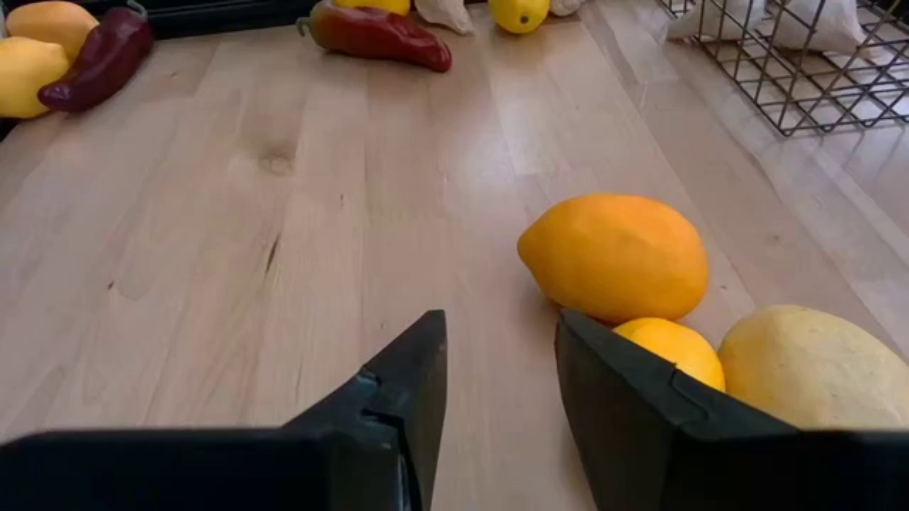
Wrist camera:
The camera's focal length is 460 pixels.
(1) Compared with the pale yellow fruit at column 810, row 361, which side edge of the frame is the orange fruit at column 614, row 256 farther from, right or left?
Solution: right
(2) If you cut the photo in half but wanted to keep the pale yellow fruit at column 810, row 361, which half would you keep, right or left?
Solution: right
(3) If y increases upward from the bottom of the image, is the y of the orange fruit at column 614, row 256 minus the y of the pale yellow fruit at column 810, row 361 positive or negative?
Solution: positive
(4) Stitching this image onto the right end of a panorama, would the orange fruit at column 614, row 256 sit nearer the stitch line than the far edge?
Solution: no
